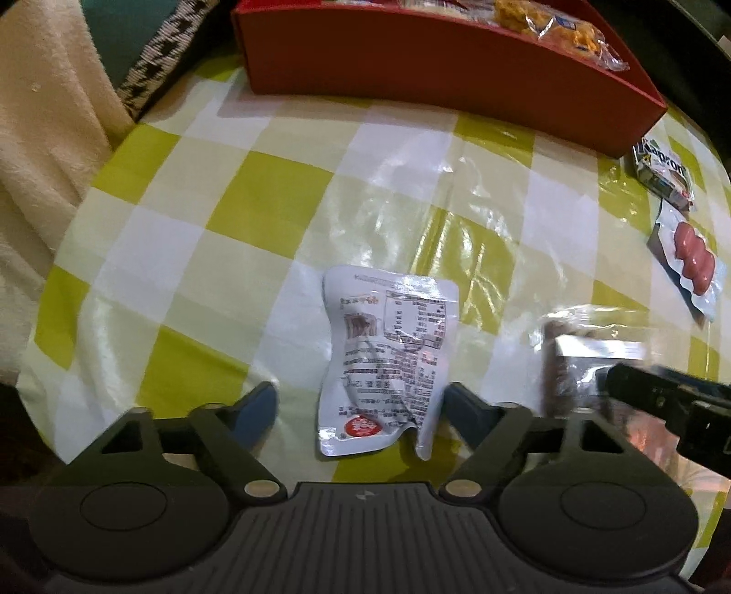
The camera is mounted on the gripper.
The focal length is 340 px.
[request] How far is point (620, 346) from me, looking through this camera?
(a) 37 mm (b) 18 mm (c) 160 mm (d) 77 mm
[reply] c
[request] how far away is point (301, 340) from the white pouch at (389, 357)
(a) 23 mm (b) 42 mm
[reply] b
[request] Of point (390, 531) and the white pouch at (389, 357), which lies nearer to the camera?
(a) point (390, 531) (b) the white pouch at (389, 357)
[reply] a
[request] How far into the scene is point (159, 328), counting from the camera?
(a) 328 mm (b) 155 mm (c) 694 mm
[reply] b
[request] Which one is less deep in the scene, point (391, 398) or point (303, 109)?
(a) point (391, 398) (b) point (303, 109)
[reply] a
